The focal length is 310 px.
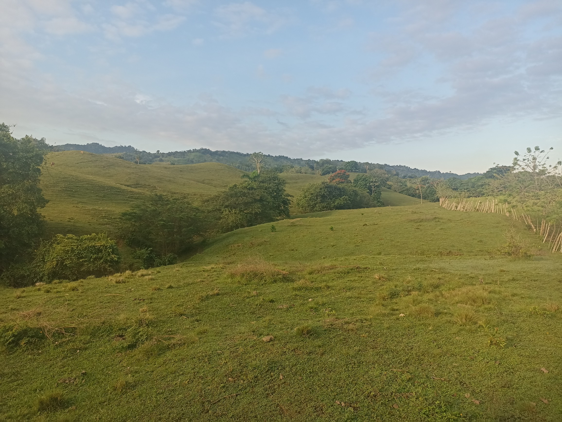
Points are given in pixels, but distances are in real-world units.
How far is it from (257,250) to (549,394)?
82.1 ft

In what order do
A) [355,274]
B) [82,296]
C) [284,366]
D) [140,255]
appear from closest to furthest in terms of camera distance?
1. [284,366]
2. [82,296]
3. [355,274]
4. [140,255]

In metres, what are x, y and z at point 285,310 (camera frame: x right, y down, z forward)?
(0.17, 3.58, 11.05)

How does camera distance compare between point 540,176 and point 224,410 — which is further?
point 540,176

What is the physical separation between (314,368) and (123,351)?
198 inches

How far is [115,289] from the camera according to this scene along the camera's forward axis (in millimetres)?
13734

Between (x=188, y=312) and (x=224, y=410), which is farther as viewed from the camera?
(x=188, y=312)

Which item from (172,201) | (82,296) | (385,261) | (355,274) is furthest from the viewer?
(172,201)

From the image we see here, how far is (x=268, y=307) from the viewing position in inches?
447

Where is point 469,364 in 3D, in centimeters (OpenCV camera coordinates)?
(433, 354, 707)

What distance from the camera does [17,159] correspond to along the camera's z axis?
92.6 ft

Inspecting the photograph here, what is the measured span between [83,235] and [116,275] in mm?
8217

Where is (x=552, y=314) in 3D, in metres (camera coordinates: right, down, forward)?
(8.57, 3.27, 9.73)

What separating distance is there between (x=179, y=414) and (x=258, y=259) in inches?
462

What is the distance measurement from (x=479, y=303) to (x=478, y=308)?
54 centimetres

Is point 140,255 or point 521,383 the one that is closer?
point 521,383

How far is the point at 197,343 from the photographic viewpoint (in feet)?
27.5

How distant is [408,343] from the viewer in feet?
26.8

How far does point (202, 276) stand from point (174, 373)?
922cm

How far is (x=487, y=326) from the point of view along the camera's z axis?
882 centimetres

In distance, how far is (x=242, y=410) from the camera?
5.73 metres

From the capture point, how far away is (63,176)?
66.9 meters

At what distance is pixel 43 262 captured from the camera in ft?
68.3
